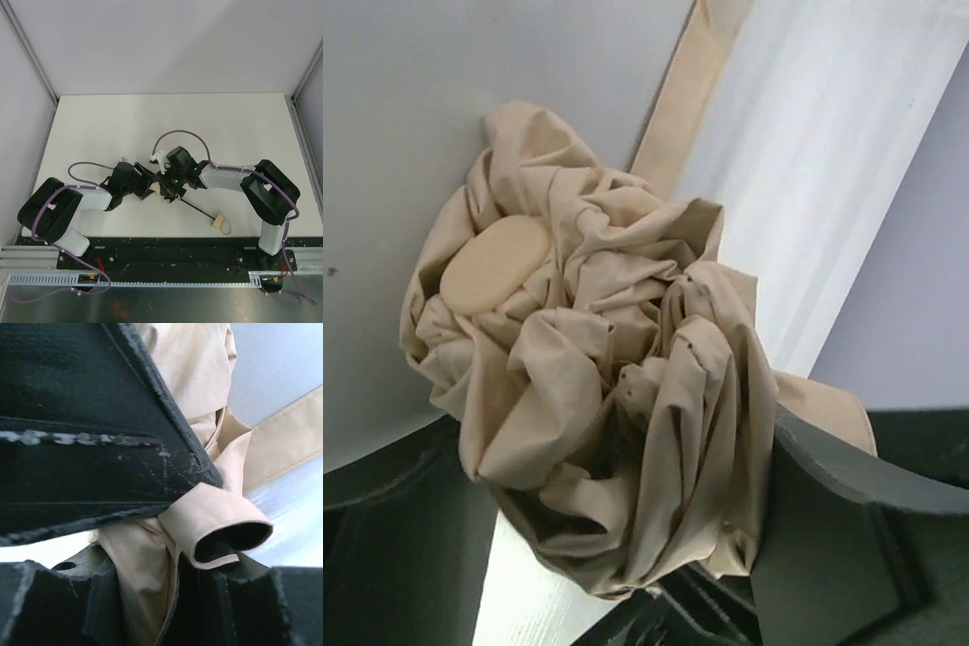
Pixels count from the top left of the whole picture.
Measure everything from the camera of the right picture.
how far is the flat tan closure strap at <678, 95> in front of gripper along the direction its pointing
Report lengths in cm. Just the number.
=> 7.4
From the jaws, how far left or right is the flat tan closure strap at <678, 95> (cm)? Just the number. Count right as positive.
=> 2.0
